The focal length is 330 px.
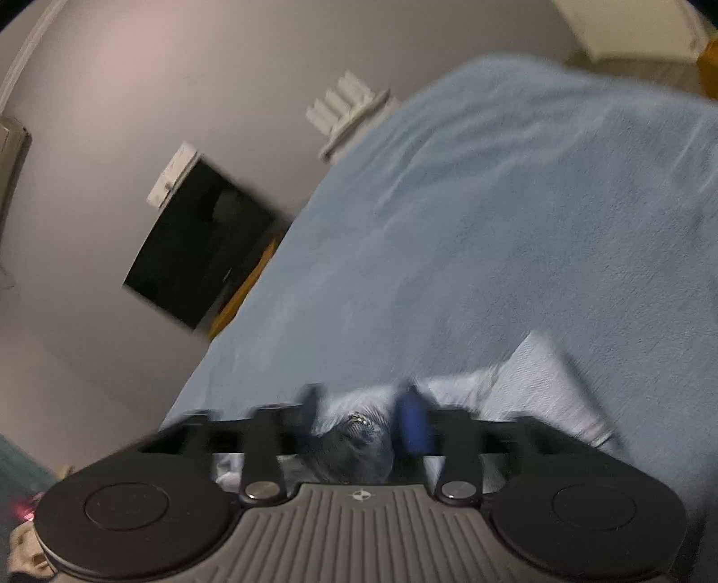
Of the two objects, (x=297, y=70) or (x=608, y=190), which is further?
(x=297, y=70)

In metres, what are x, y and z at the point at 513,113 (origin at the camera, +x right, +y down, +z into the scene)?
(0.201, -0.263, 0.344)

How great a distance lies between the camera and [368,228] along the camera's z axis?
1.634ft

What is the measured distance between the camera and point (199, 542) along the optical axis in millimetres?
40

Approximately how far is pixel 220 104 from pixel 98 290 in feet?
4.421

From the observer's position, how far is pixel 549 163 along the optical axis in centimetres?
27.2

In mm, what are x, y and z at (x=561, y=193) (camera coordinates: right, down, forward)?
(181, -110, 246)

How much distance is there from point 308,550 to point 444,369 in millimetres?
221

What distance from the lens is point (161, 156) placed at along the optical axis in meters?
1.451

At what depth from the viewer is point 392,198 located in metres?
0.478

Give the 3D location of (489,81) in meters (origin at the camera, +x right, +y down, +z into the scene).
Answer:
(0.211, -0.376, 0.412)

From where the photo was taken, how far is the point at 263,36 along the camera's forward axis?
1266mm

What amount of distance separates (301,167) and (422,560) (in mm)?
1806

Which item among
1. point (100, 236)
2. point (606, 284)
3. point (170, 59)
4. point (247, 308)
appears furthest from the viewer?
point (100, 236)

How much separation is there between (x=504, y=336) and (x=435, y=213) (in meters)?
0.207

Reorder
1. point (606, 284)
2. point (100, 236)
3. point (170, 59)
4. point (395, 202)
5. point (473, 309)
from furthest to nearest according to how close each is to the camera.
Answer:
1. point (100, 236)
2. point (170, 59)
3. point (395, 202)
4. point (473, 309)
5. point (606, 284)

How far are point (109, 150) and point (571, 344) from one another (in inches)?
85.31

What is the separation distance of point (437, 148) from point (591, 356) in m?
0.379

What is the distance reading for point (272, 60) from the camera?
134.1 cm

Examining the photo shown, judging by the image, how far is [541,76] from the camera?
0.340 metres

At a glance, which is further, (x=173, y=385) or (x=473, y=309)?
(x=173, y=385)

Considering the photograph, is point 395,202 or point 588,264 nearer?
point 588,264

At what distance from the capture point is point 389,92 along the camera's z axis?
1.477 m
